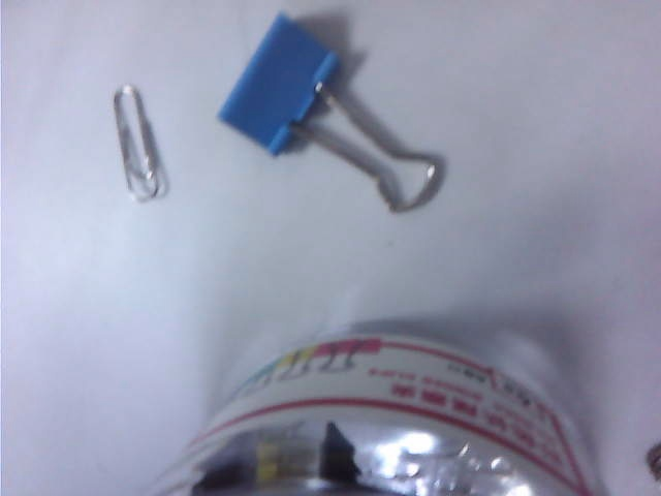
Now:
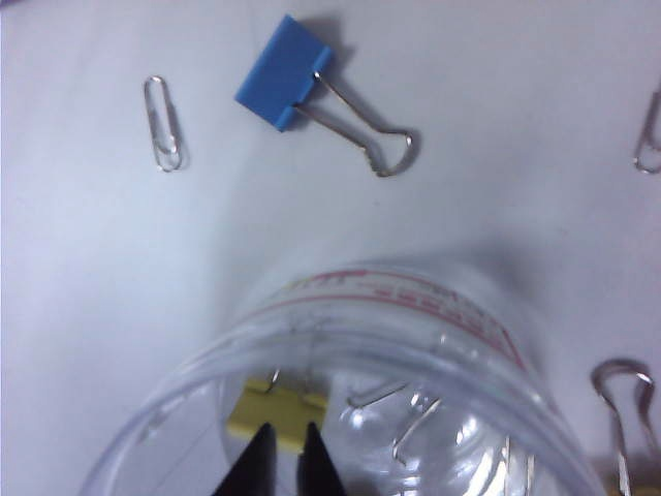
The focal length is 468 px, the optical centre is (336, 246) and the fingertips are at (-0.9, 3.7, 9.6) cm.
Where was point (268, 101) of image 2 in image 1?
[259, 120]
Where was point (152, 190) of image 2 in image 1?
[124, 222]
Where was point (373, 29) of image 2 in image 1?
[387, 31]
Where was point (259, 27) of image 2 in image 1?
[252, 30]
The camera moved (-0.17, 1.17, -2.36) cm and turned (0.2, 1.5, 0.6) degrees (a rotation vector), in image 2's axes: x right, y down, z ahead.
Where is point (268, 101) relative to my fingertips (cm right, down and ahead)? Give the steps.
In image 1: (259, 120)
Lens distortion: small
With the camera's turn undone = (259, 120) rotated by (-0.2, -1.5, -0.6) degrees = (245, 122)
Parallax in x = 245 − 268 = -23 px
Pixels from centre = 245 − 336 = -91 px
Depth = (focal length × move right − pixels from centre × move ahead) ÷ parallax = (468 × (-0.17) − (-91) × (-2.36)) ÷ (-23) = (-79.56 − 214.76) ÷ (-23) = -294.32 ÷ (-23) = 12.8 cm
Right of the camera = (x − centre x) × depth ÷ focal length = (268 − 336) × 12.8 ÷ 468 = -1.9 cm
Down from the camera = (y − centre y) × depth ÷ focal length = (101 − 246) × 12.8 ÷ 468 = -4.0 cm
Offset = (right, down, depth) − fingertips = (-1.9, -4.0, 12.8) − (-0.9, 3.7, 9.6) = (-1.0, -7.7, 3.2) cm
Is that point where the fingertips would close? no
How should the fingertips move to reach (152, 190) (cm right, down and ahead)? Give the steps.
In image 1: (124, 222)
Lens distortion: small
With the camera's turn undone = (124, 222) rotated by (-0.2, -1.5, -0.6) degrees = (109, 226)
Parallax in x = 109 − 152 = -43 px
Pixels from centre = 109 − 336 = -227 px
Depth = (focal length × move right − pixels from centre × move ahead) ÷ parallax = (468 × (-0.17) − (-227) × (-2.36)) ÷ (-43) = (-79.56 − 535.72) ÷ (-43) = -615.28 ÷ (-43) = 14.3 cm
Right of the camera = (x − centre x) × depth ÷ focal length = (152 − 336) × 14.3 ÷ 468 = -5.6 cm
Down from the camera = (y − centre y) × depth ÷ focal length = (190 − 246) × 14.3 ÷ 468 = -1.7 cm
Offset = (right, down, depth) − fingertips = (-5.6, -1.7, 14.3) − (-0.9, 3.7, 9.6) = (-4.7, -5.4, 4.7) cm
Is that point where the fingertips would close? no
